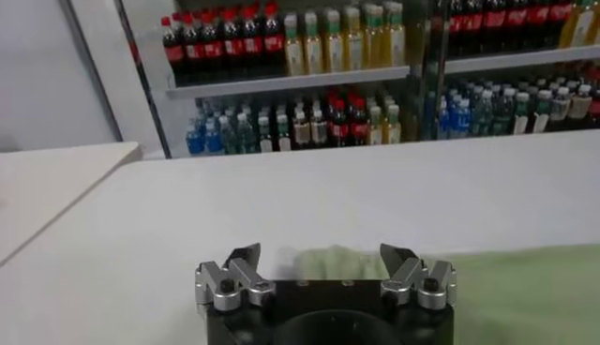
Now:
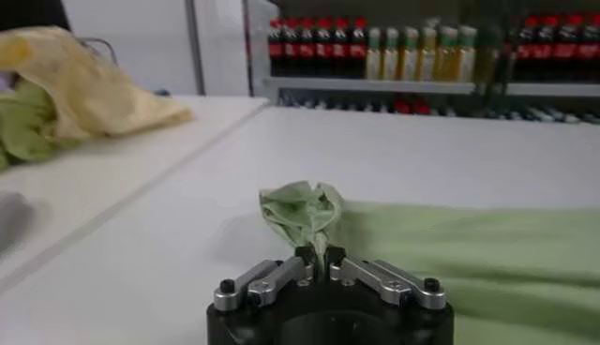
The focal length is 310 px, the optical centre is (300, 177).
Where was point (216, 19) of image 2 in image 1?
[105, 20]
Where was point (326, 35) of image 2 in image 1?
[233, 28]
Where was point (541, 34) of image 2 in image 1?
[470, 3]
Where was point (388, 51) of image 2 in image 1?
[309, 39]
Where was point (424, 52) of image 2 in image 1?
[349, 36]
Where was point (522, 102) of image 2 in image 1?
[460, 77]
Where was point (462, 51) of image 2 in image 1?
[391, 30]
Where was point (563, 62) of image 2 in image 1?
[496, 31]
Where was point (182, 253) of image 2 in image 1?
out of view
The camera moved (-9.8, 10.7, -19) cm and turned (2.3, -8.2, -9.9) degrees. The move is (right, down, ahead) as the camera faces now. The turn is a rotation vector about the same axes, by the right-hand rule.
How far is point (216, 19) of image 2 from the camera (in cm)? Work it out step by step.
In image 1: (105, 20)
Lens distortion: small
Without the rotation = (105, 20) rotated by (-2.3, 8.2, 9.9) degrees = (190, 21)
Parallax in x = 190 - 216 = -26 px
Pixels from centre = 190 - 300 = -110 px
Depth = (focal length * move right - pixels from centre * move ahead) / parallax = (310 * (-9.8) - (-110) * (-19)) / (-26) = (-3038 - 2090) / (-26) = -5128 / (-26) = 197.2 cm
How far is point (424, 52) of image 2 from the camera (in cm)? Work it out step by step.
In image 1: (349, 36)
Lens distortion: small
Without the rotation = (349, 36) rotated by (-2.3, 8.2, 9.9) degrees = (418, 60)
Parallax in y = 60 - 52 = 8 px, too small to triangulate
Depth by eye: about 121.4 cm
